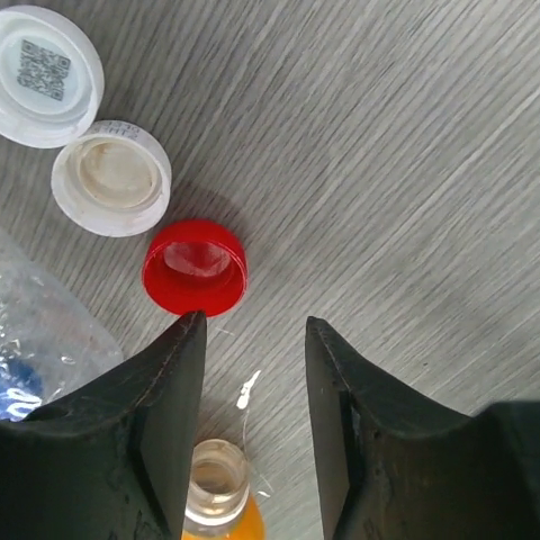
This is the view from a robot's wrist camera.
In the gripper's forward direction, the gap from the tips to the red cap at 195,263 measures 0.020 meters.
Distance from the fingertips to the white cap at 29,68: 0.091 meters.
With respect to the gripper tips, the lateral displacement of the orange-filled bottle at 222,514 is 0.012 meters to the left.
The orange-filled bottle at 222,514 appears at a camera distance of 0.187 meters.
The side of the gripper that the red cap at 195,263 is on is the left.
